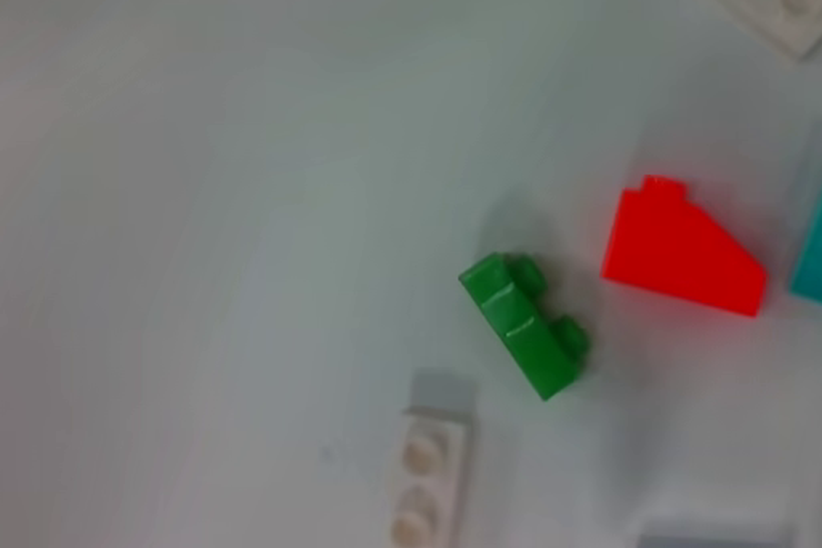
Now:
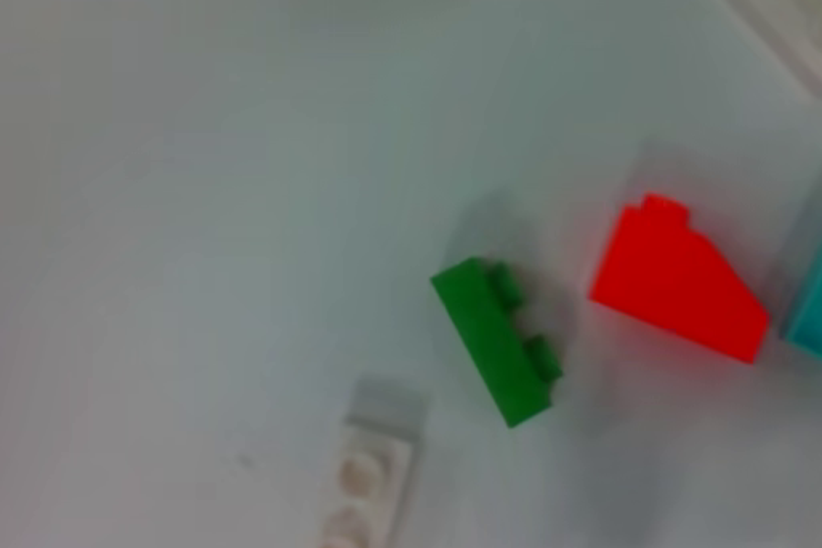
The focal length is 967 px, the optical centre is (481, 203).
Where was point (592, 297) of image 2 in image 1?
[605, 275]
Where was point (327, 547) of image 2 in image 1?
[399, 521]
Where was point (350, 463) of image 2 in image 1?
[411, 447]
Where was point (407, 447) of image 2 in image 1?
[461, 428]
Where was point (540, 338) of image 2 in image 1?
[565, 318]
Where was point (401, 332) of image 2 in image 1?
[444, 327]
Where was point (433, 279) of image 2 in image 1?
[461, 277]
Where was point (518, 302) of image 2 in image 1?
[543, 288]
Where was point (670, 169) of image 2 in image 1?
[667, 149]
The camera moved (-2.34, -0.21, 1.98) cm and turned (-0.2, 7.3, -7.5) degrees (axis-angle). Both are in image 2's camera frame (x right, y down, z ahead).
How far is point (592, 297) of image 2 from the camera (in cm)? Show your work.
In image 1: (605, 275)
Lens distortion: small
Corrected for the turn = (605, 275) rotated by (0.2, -7.3, 7.5) degrees = (471, 279)
Parallax in x = 471 - 592 = -121 px
Pixels from centre = 471 - 481 = -10 px
Depth = (focal length × move right - pixels from centre × move ahead) / parallax = (967 × (-2.34) - (-10) × 1.98) / (-121) = (-2262.78 - (-19.8)) / (-121) = -2242.98 / (-121) = 18.5 cm
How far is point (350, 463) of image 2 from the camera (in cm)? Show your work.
In image 1: (411, 447)
Lens distortion: small
Corrected for the turn = (411, 447) rotated by (0.2, -7.3, 7.5) degrees = (254, 429)
Parallax in x = 254 - 350 = -96 px
Pixels from centre = 254 - 481 = -227 px
Depth = (focal length × move right - pixels from centre × move ahead) / parallax = (967 × (-2.34) - (-227) × 1.98) / (-96) = (-2262.78 - (-449.46)) / (-96) = -1813.32 / (-96) = 18.9 cm
